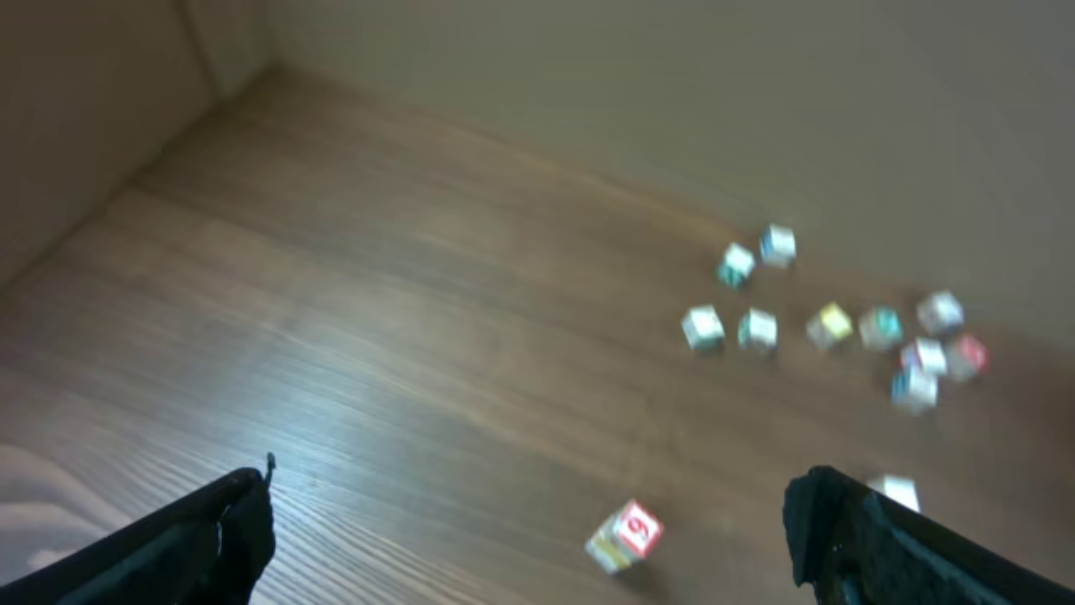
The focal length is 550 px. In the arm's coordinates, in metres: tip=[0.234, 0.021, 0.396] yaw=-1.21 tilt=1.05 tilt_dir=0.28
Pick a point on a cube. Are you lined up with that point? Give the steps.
Cube: at (625, 538)
Where the gripper would land if lowered straight down: below the picture
Error right in the picture ≈ 0.114 m
Error up in the picture ≈ 0.055 m
Picture right, in the arm's axes = (cos(yaw), sin(yaw)) = (cos(-1.21), sin(-1.21)) = (0.353, -0.936)
Picture up, in the arm's axes = (-sin(yaw), cos(yaw)) = (0.936, 0.353)
Move = error right × picture right + error up × picture up = 0.114 × (0.353, -0.936) + 0.055 × (0.936, 0.353) = (0.092, -0.087) m
New position = tip + move = (0.234, 0.021) + (0.092, -0.087) = (0.326, -0.066) m
Distance to move = √(0.092² + (-0.087)²) = 0.127 m
Lined up (within 0.02 m)? 0.127 ≥ 0.02, so no
